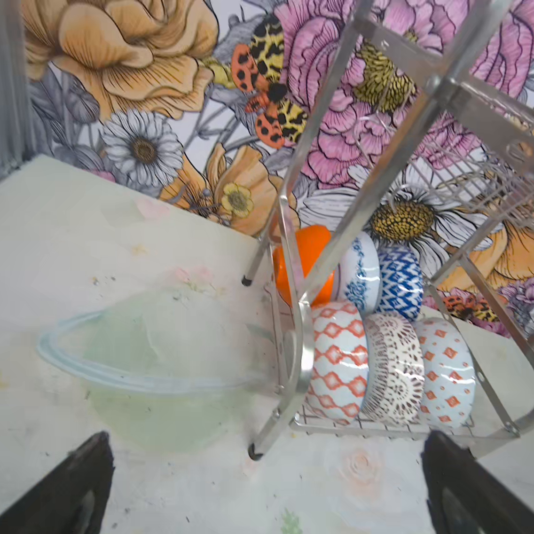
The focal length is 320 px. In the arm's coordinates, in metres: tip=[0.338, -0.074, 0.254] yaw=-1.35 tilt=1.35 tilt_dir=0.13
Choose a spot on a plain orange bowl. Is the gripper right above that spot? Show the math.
Plain orange bowl: pixel (313, 238)
Spot straight below the gripper: below the image
Offset right in the image ≈ 0.096 m
Offset up in the image ≈ 0.273 m
Image right, in the arm's axes = (cos(yaw), sin(yaw)) = (cos(-1.35), sin(-1.35)) = (0.219, -0.976)
Image up, in the arm's axes = (-sin(yaw), cos(yaw)) = (0.976, 0.219)
Move = offset right × image right + offset up × image up = 0.096 × (0.219, -0.976) + 0.273 × (0.976, 0.219) = (0.287, -0.034) m
New position = tip + move = (0.338, -0.074) + (0.287, -0.034) = (0.625, -0.108) m
Length of the move = √(0.287² + (-0.034)²) = 0.289 m
Lined up (within 0.02 m)? 0.289 ≥ 0.02, so no
